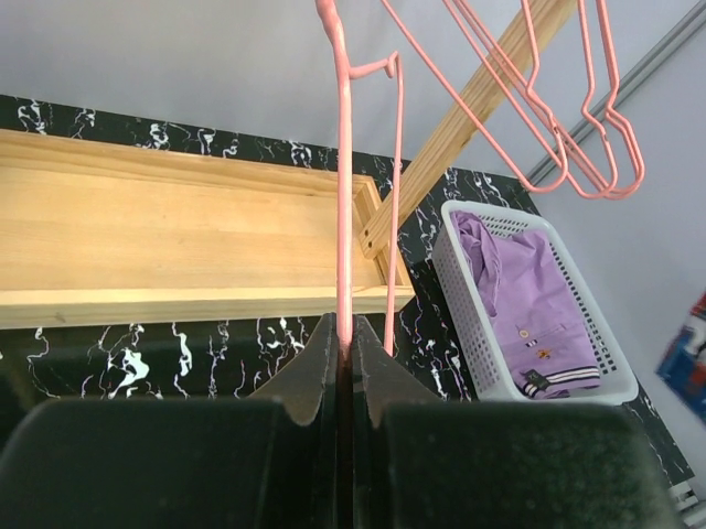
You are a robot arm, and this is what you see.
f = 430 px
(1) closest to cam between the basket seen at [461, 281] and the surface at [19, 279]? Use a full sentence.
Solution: Between the basket seen at [461, 281] and the surface at [19, 279], the lens is nearest to the surface at [19, 279].
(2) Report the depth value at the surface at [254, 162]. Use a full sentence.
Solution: The surface at [254, 162] appears at a camera distance of 72.0 cm.
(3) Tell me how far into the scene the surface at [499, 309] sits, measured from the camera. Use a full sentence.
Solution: Along the camera's viewing axis, the surface at [499, 309] is 70.7 cm out.
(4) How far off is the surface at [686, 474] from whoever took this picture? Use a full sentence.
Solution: The surface at [686, 474] lies at roughly 73.4 cm from the camera.
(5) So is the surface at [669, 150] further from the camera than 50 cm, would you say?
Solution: yes
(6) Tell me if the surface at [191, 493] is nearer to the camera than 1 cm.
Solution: no
